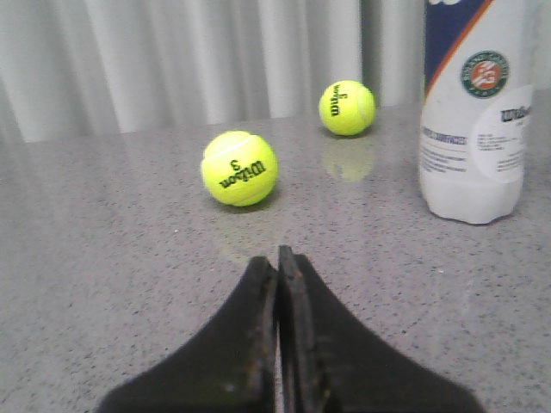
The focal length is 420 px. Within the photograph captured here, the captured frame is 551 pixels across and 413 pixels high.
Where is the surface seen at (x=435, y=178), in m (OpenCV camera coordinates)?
(0.120, -0.008, 0.322)

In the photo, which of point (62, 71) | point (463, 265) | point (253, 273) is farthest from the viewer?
point (62, 71)

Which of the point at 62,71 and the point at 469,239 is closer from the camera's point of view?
the point at 469,239

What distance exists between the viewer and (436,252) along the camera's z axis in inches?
11.55

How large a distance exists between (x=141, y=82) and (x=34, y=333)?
42.4 cm

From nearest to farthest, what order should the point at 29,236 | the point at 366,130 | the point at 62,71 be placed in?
the point at 29,236 → the point at 366,130 → the point at 62,71

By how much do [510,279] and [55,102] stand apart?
599mm

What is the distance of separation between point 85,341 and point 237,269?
0.100m

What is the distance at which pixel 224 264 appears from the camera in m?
0.301

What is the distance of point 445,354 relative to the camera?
0.215 m

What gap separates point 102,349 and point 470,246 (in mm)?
243

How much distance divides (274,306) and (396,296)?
178mm

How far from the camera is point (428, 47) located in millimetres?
294

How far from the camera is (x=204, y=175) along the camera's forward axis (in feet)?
1.166

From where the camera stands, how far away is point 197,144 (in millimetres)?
561

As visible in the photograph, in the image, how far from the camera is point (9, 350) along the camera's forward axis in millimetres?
243

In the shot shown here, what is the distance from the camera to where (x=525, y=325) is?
22.7 cm

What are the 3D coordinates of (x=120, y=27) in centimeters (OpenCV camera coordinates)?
(-20.7, -21.5, 56.8)

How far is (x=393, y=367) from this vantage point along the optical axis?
2.37 inches

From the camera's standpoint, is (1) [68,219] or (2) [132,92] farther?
(2) [132,92]

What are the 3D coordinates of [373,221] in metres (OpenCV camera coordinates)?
(0.078, 0.026, 0.339)

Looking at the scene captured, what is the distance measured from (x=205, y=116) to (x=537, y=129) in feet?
1.414

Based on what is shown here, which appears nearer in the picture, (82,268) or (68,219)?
(82,268)
